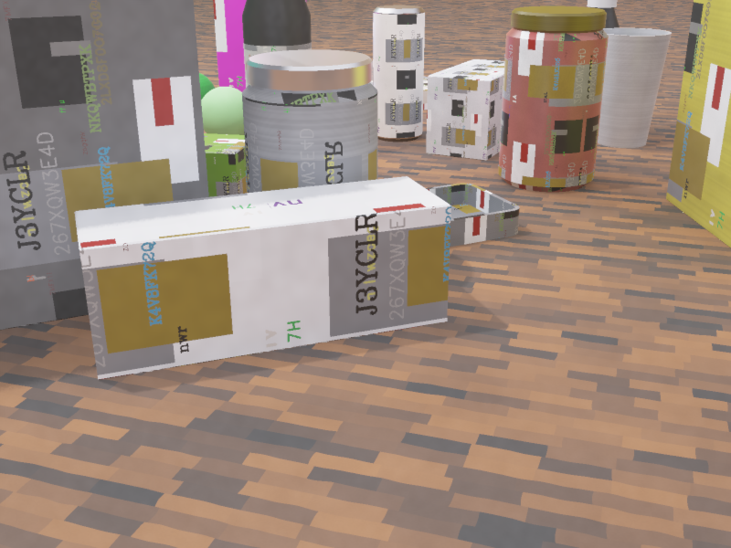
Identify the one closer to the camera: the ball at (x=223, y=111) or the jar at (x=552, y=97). The jar.
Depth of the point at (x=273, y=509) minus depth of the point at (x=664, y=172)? -443mm.
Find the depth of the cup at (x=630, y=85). 819mm.
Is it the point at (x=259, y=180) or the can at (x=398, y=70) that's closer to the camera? The point at (x=259, y=180).
